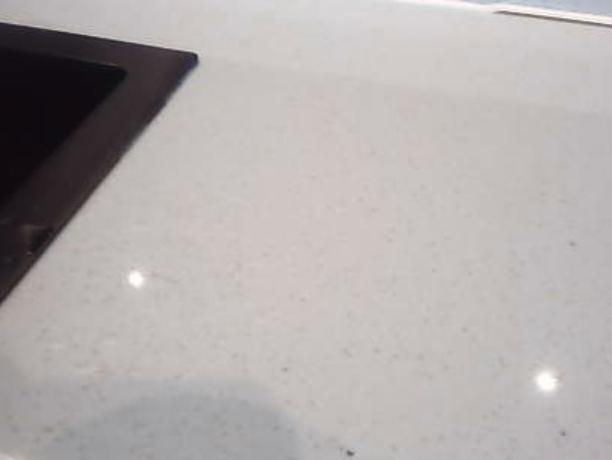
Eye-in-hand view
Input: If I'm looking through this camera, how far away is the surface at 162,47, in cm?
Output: around 34.6cm
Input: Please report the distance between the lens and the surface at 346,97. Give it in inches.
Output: around 12.4in
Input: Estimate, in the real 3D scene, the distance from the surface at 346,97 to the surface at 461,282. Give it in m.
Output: around 0.122m
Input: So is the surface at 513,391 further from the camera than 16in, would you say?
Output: no
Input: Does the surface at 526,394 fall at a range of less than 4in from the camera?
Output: no
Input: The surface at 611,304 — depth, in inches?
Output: around 8.6in
